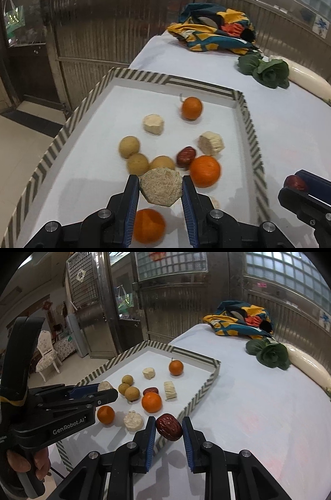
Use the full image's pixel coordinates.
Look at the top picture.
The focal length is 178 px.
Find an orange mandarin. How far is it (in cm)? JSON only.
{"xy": [148, 225], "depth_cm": 13.0}
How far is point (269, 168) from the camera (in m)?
0.210
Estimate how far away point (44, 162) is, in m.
0.149
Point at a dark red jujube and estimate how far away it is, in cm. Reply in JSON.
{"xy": [185, 156], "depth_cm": 19.2}
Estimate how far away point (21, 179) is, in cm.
91.2
